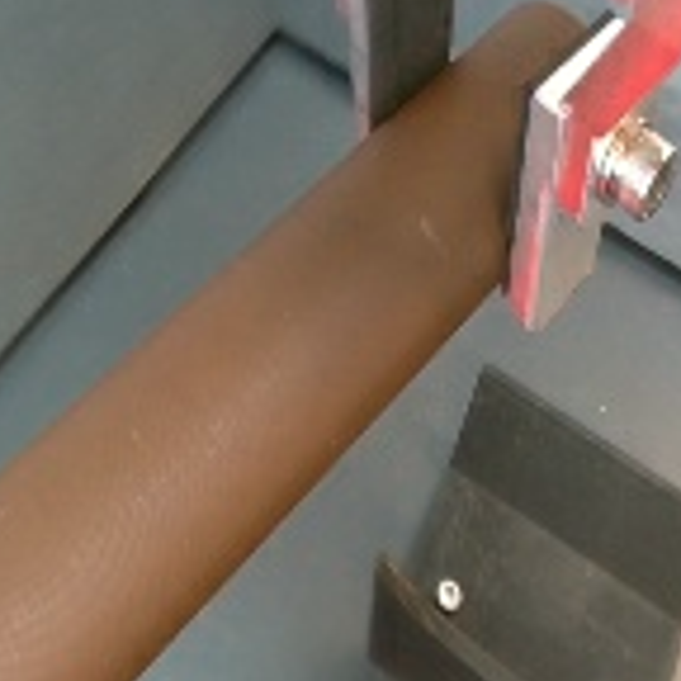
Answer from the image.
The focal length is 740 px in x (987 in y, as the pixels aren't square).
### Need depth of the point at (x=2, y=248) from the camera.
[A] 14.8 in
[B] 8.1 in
[A]

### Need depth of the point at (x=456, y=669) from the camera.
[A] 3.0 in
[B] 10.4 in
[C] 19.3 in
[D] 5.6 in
[B]

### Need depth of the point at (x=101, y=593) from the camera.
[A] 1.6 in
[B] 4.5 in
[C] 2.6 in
[B]

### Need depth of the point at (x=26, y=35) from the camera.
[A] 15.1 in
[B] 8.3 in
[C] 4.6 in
[A]

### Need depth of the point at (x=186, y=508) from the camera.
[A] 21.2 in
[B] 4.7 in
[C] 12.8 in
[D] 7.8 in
[B]

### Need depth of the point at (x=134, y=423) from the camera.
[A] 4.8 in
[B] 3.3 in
[A]

